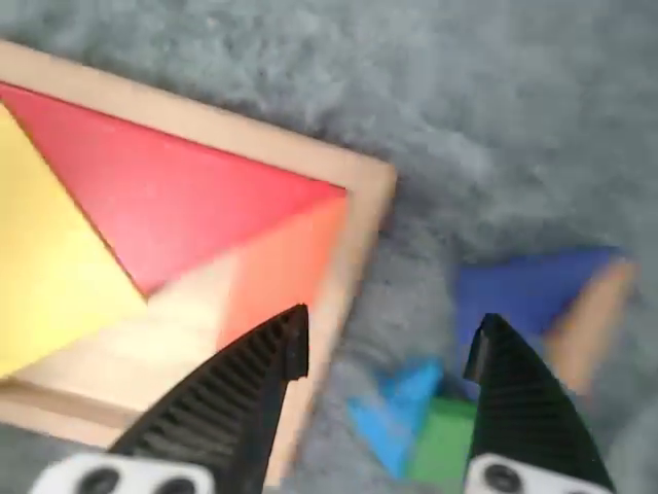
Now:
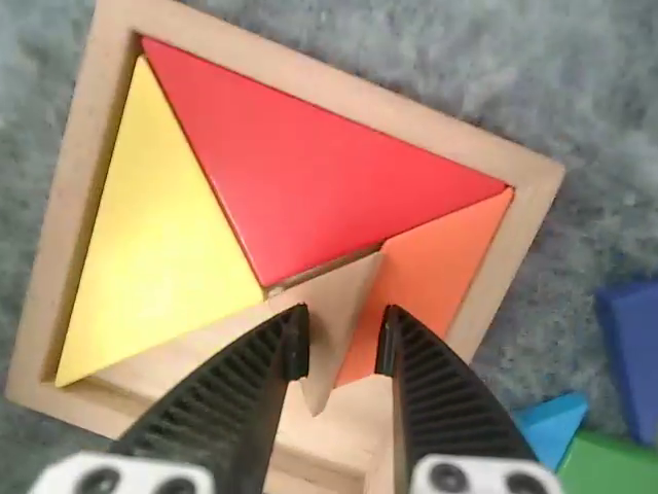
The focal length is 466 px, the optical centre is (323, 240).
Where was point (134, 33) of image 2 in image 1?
out of view
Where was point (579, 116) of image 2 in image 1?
[409, 122]
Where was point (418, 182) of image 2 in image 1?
[268, 193]
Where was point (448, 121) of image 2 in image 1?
[286, 138]
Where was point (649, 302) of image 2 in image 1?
[481, 280]
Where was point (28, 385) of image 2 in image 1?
out of view
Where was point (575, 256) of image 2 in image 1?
[421, 243]
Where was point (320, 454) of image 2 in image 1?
hidden
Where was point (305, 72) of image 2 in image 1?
[151, 103]
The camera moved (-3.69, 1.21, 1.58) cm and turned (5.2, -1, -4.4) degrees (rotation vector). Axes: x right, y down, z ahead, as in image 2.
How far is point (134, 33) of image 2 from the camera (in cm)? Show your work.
In image 1: out of view, so can't triangulate
Depth by eye ≈ 11.4 cm
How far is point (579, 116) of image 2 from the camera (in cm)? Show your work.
In image 1: (409, 122)
Lens distortion: small
Without the rotation = (409, 122) rotated by (-5.2, 1, 4.4) degrees = (423, 173)
Disparity in x = 423 - 579 = -156 px
Pixels from centre = 423 - 323 = 100 px
Depth = (focal length · move right - pixels from centre · move ahead) / disparity = (466 · (-3.69) - 100 · 1.58) / (-156) = (-1719.54 - 158) / (-156) = -1877.54 / (-156) = 12.0 cm
